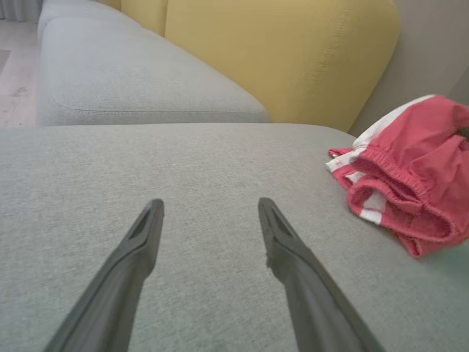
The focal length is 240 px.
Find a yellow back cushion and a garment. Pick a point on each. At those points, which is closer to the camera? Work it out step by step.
Yellow back cushion: at (278, 54), depth: about 68.8 cm
Garment: at (420, 171), depth: about 22.9 cm
Depths: 22.9 < 68.8
Closer: garment
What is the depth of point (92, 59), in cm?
58.6
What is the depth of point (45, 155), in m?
0.232
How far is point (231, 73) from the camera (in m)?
0.880
